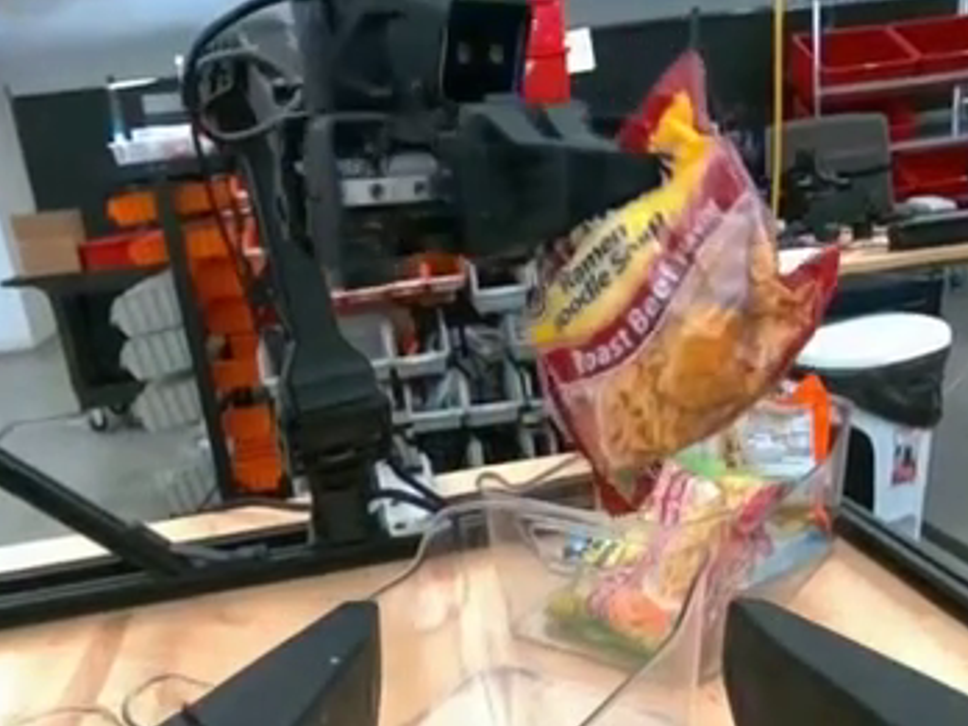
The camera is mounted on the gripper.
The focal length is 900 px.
the packet seen at (671, 321) offset from gripper (L/R) (centimetres; use signs: + is right) ... 6
the packet seen at (671, 321) distance along gripper axis (centimetres) ... 23
